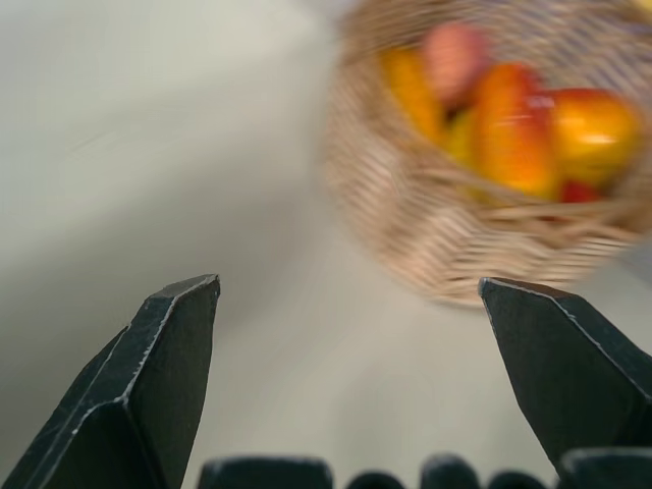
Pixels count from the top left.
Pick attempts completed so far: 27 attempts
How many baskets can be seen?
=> One
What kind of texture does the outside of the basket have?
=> Woven, like wicker
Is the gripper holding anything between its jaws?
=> No
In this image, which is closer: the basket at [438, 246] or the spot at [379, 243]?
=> basket at [438, 246]
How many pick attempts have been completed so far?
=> 27 pick attempts have been completed so far.
